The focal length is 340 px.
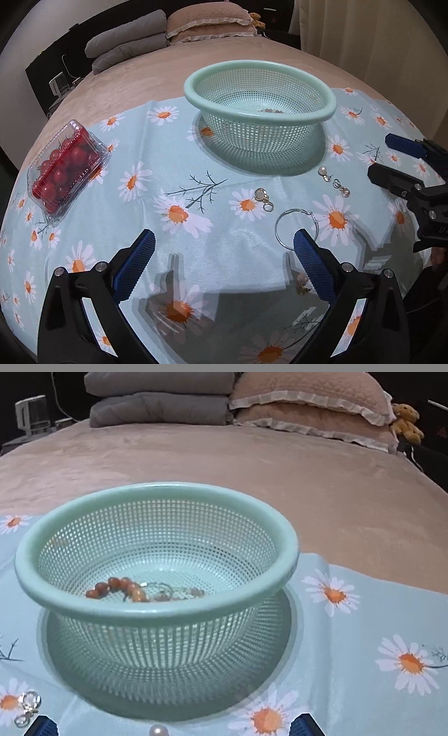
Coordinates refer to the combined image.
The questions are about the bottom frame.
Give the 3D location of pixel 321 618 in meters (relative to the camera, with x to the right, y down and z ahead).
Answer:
(0.083, 0.051, 0.273)

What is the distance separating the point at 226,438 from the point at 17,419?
1.249 metres

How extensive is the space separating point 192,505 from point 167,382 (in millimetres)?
1154

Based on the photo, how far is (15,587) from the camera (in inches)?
11.36

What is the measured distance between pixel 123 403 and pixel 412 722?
1459 mm

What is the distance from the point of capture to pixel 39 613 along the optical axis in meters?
0.263

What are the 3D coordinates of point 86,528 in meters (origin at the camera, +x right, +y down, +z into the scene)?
(-0.129, -0.029, 0.303)

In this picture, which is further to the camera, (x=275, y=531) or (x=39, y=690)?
(x=275, y=531)

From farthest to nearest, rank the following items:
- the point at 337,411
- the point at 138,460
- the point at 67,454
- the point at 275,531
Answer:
1. the point at 337,411
2. the point at 67,454
3. the point at 138,460
4. the point at 275,531

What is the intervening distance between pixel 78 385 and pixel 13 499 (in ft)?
5.084

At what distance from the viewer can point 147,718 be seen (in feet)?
0.621

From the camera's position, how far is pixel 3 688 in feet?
0.627

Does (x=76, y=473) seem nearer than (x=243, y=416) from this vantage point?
Yes

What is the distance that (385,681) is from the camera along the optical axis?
221 millimetres

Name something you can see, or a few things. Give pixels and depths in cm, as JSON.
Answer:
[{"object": "bed", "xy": [226, 458], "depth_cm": 75.5}, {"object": "green basket", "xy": [154, 540], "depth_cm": 34.9}]

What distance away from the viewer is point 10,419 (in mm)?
1826

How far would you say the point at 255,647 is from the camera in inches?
9.80

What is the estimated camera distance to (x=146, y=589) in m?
0.302
